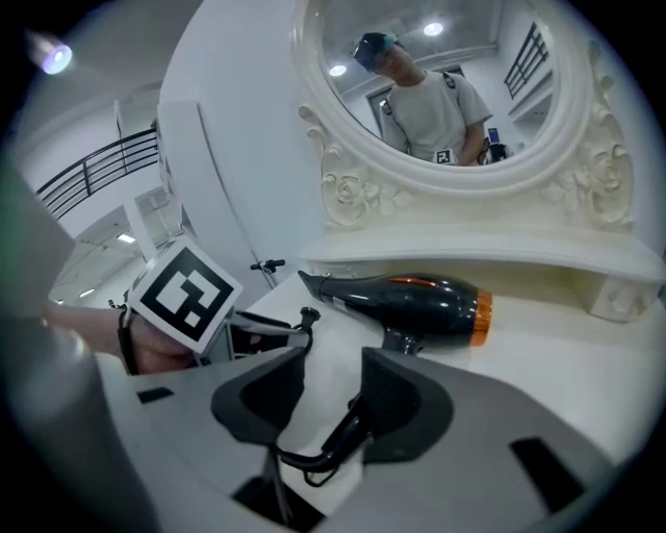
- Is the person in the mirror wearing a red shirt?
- No, the person's shirt is white or light grey.
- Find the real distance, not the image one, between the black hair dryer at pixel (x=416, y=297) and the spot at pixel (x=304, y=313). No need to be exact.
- About 16 cm.
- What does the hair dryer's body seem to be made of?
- Glossy plastic
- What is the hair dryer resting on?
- It is resting on a white vanity table with a mirror.
